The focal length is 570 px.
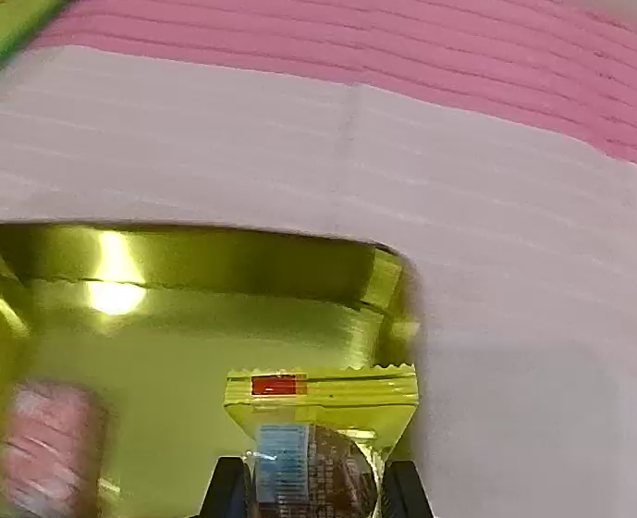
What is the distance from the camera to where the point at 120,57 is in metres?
0.306

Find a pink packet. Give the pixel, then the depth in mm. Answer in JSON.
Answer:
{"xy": [53, 461], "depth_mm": 168}

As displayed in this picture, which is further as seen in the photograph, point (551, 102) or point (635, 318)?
point (551, 102)

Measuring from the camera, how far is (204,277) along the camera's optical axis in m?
0.224

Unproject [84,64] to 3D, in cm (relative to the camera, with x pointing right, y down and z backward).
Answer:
(-13.6, -11.8, -30.3)

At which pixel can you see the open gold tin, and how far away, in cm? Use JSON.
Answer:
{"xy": [164, 257], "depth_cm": 21.0}

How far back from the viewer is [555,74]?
0.323 metres

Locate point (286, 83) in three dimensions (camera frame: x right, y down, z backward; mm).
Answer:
(-17, -96, -299)

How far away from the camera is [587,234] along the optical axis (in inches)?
10.39

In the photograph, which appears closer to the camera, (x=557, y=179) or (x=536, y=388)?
(x=536, y=388)

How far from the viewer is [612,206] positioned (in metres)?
0.275

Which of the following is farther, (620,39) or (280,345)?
(620,39)

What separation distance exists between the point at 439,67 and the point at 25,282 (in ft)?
0.814

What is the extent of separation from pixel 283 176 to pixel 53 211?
111mm

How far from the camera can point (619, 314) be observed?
242 millimetres

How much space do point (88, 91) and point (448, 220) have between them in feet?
0.675

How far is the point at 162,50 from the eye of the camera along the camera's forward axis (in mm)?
310

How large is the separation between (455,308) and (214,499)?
16.3 cm

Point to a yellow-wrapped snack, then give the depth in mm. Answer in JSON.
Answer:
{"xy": [321, 405], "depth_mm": 113}

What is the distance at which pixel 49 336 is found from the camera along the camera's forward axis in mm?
216
